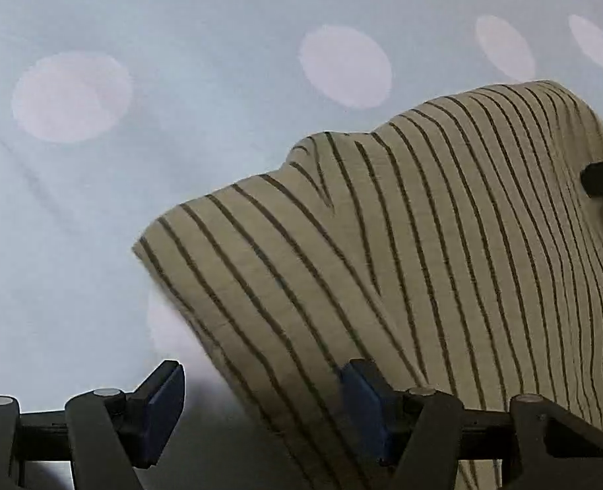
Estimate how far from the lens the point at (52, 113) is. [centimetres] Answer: about 24.0 centimetres
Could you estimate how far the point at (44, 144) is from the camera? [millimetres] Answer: about 233 millimetres
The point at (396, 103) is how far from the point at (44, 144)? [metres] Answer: about 0.209 metres
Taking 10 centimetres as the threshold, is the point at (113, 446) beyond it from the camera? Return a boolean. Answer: false
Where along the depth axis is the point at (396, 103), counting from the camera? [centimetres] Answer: about 29.9 centimetres
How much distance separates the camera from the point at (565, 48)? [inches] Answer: about 15.1 inches
